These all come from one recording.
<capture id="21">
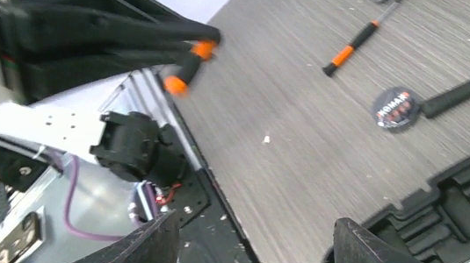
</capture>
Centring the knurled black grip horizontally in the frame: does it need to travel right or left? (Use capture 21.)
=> left
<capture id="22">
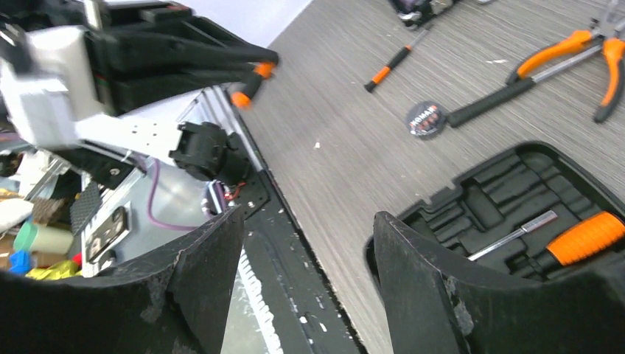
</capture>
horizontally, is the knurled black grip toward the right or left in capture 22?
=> right
